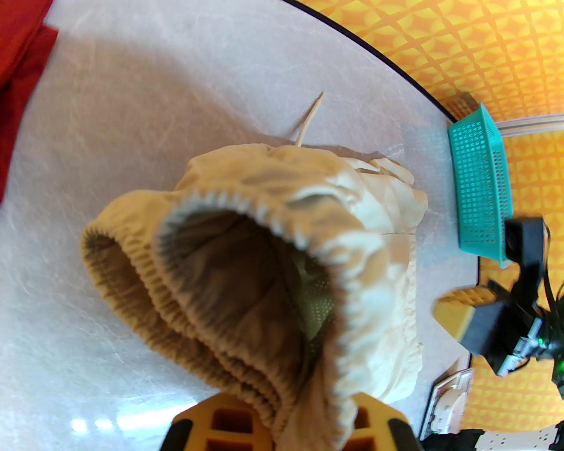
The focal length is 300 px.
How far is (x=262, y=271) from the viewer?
2.95 inches

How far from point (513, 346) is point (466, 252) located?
0.466 m

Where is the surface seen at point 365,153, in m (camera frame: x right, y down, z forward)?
(0.102, -0.099, 0.339)

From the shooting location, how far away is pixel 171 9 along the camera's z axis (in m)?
0.187

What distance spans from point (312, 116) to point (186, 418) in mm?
284

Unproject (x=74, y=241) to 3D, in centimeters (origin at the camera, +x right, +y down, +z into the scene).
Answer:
(-13.2, 0.4, 15.2)

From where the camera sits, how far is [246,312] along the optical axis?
0.067 meters

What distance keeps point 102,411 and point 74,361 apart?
1.71 inches

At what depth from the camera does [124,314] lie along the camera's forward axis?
0.224 feet

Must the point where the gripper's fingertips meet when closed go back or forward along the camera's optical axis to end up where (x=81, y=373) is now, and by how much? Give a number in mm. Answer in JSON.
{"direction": "forward", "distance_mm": 53}

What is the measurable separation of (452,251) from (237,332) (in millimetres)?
578

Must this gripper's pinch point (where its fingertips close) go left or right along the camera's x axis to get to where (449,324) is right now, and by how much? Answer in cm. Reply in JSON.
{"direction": "right", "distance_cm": 15.7}

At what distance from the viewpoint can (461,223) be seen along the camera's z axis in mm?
540

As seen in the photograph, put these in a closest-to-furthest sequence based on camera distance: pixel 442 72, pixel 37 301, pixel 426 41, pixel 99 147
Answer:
pixel 37 301, pixel 99 147, pixel 426 41, pixel 442 72

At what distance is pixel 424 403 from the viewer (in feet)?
1.487

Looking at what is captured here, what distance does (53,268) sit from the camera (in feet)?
0.463

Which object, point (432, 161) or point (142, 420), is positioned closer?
point (142, 420)

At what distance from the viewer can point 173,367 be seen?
189 mm

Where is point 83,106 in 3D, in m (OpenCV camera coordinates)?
(-0.138, -0.089, 0.152)

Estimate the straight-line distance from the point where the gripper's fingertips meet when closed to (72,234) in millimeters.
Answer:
149

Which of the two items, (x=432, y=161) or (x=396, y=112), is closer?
(x=396, y=112)

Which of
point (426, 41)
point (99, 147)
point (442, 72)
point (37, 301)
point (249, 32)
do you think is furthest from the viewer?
point (442, 72)

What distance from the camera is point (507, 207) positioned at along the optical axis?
0.593m

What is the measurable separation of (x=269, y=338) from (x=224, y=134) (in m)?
0.193

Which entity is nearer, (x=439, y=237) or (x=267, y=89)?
(x=267, y=89)

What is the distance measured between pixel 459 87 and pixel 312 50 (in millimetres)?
396

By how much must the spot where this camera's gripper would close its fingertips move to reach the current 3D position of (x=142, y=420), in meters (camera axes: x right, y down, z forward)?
(-0.099, 0.094, 0.076)
